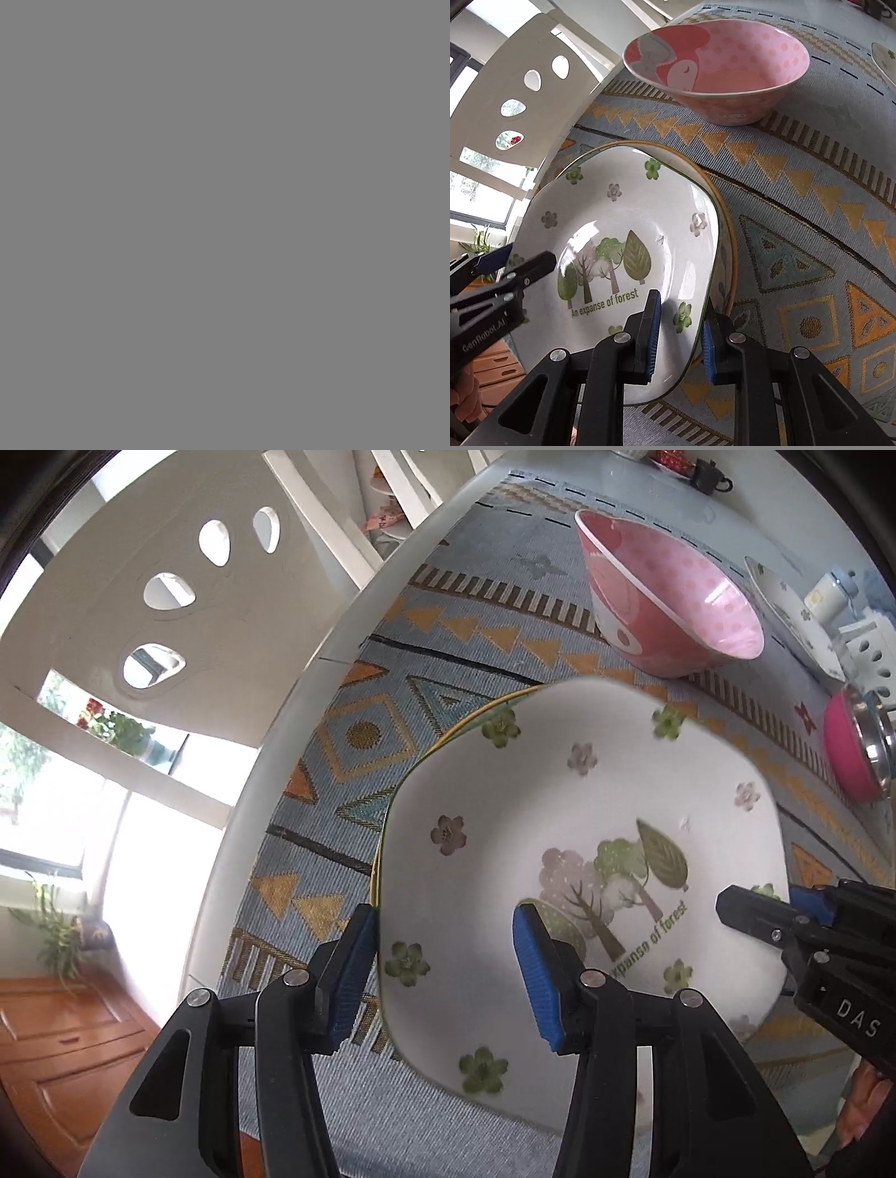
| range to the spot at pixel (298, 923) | 6.1 in. |
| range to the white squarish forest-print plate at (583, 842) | 5.5 in. |
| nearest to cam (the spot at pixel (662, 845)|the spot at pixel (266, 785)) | The spot at pixel (662, 845). |
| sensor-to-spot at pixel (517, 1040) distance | 4.4 in. |
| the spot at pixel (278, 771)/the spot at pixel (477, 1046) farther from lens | The spot at pixel (278, 771). |
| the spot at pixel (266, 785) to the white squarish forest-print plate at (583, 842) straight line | 6.5 in. |
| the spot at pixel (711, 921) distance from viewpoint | 5.0 in. |
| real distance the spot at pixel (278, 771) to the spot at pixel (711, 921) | 9.4 in. |
